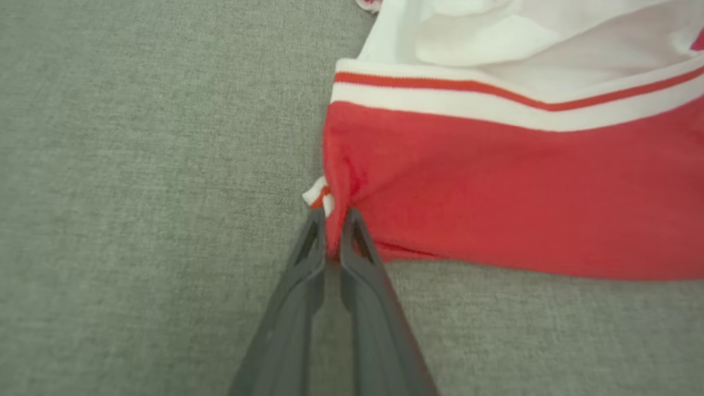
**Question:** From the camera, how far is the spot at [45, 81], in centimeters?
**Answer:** 10.5 centimeters from the camera.

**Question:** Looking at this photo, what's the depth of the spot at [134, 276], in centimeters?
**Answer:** I'd say 8.5 centimeters.

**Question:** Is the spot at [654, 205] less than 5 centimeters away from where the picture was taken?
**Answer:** No.

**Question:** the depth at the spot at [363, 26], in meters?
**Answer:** Around 0.146 meters.

